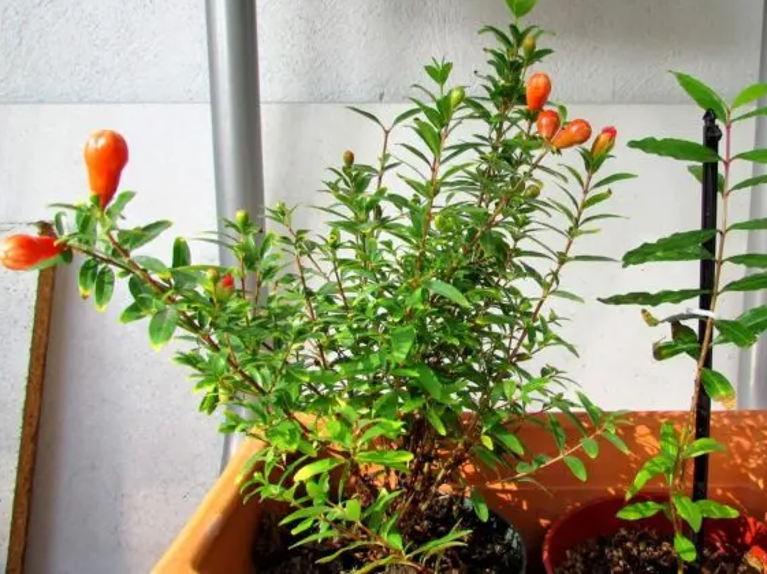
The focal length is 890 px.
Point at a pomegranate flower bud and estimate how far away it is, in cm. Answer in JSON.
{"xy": [105, 163], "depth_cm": 33.4}
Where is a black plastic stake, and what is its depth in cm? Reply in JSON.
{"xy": [704, 302], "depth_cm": 43.2}
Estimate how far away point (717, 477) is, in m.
0.524
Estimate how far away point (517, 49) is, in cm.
45.2
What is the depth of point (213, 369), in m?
0.393
